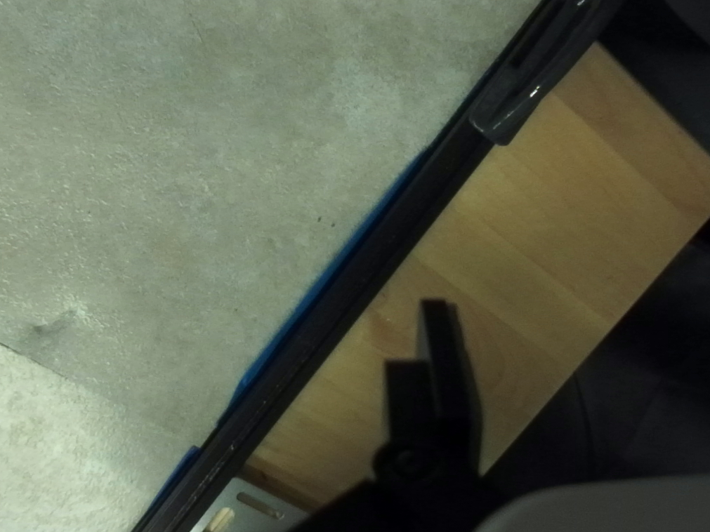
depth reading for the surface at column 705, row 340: 1.403 m
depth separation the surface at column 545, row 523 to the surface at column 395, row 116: 0.284 m
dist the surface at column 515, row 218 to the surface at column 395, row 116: 0.087 m
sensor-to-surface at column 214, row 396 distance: 0.389 m
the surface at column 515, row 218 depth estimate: 0.393 m
